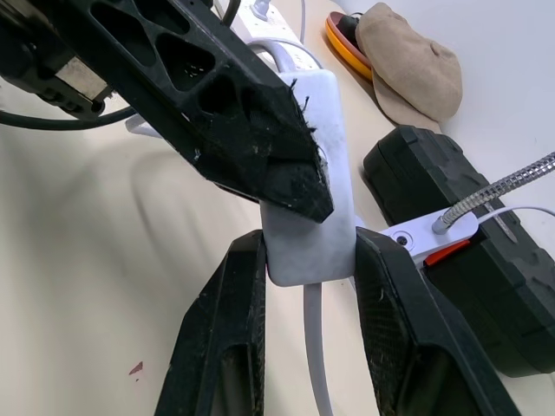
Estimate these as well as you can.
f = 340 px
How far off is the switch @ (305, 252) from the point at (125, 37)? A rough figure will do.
6 centimeters.

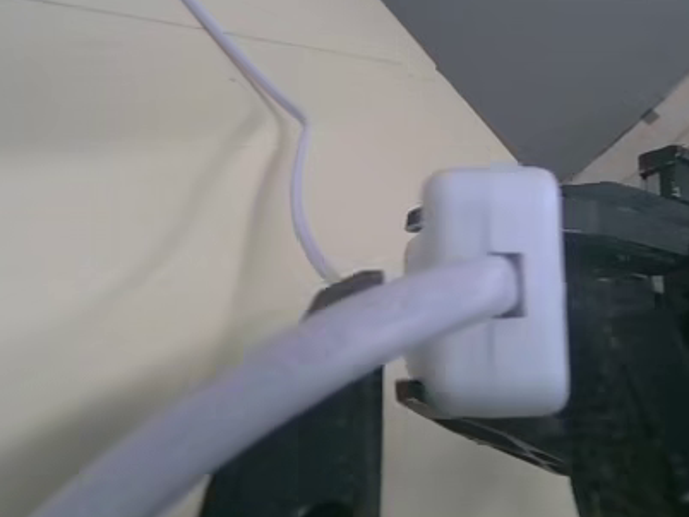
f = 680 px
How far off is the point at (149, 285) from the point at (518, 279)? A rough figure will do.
17 centimeters.

